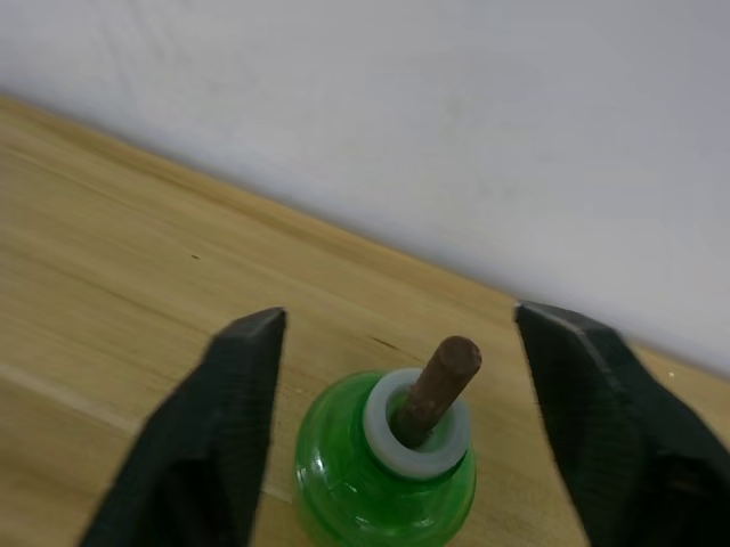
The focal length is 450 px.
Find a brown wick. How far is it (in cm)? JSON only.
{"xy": [439, 372], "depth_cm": 8.0}
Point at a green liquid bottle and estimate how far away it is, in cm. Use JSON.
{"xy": [388, 467], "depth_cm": 8.7}
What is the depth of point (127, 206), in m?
0.18
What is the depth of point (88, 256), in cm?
15.9
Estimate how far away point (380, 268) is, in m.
0.19
